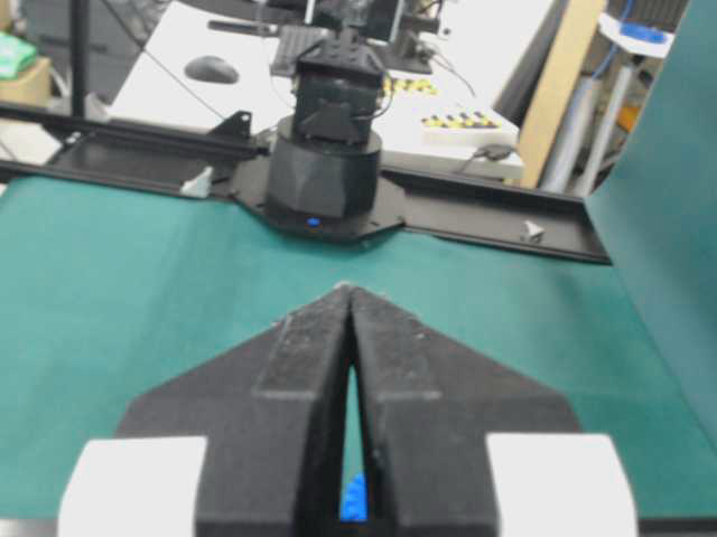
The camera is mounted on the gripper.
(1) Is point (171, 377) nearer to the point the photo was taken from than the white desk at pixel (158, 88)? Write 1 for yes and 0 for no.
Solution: 1
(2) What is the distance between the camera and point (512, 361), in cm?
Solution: Approximately 10.4 centimetres.
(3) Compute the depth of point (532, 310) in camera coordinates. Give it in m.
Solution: Approximately 0.758 metres.
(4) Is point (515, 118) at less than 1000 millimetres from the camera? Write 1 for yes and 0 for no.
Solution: 0
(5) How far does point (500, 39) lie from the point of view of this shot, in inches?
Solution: Approximately 72.7 inches.
